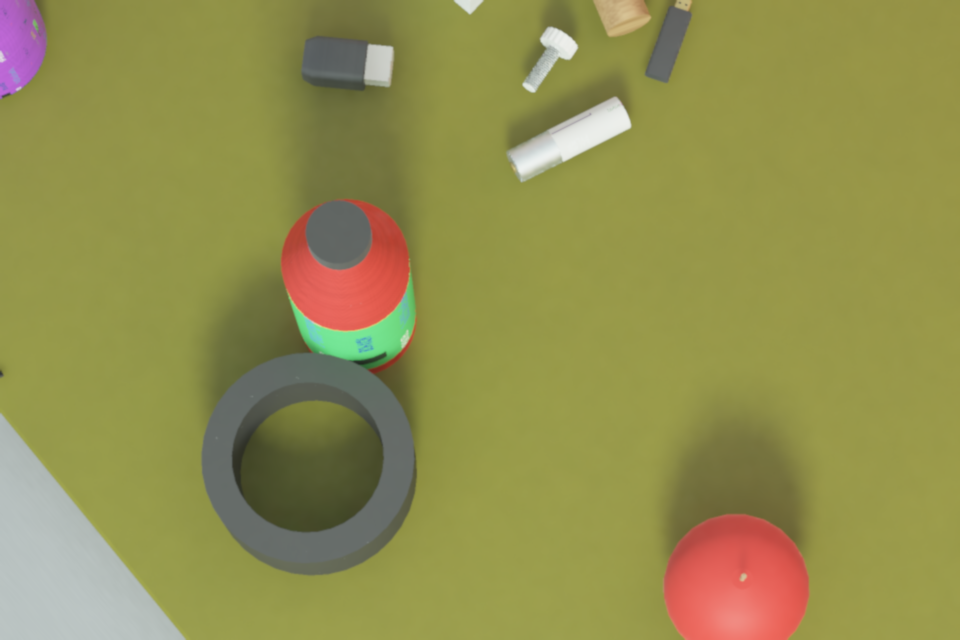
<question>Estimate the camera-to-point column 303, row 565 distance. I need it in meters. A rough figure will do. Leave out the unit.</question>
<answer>1.3</answer>
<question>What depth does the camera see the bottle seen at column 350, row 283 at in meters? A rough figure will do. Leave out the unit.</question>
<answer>1.3</answer>
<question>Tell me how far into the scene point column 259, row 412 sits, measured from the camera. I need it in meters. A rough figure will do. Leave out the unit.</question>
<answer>1.4</answer>
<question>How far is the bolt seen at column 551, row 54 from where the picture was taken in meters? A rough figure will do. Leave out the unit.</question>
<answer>1.4</answer>
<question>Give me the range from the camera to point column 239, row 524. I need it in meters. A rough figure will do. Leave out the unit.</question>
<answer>1.3</answer>
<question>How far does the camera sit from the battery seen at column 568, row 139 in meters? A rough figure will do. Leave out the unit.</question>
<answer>1.4</answer>
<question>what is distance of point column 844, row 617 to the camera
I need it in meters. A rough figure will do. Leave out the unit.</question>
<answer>1.4</answer>
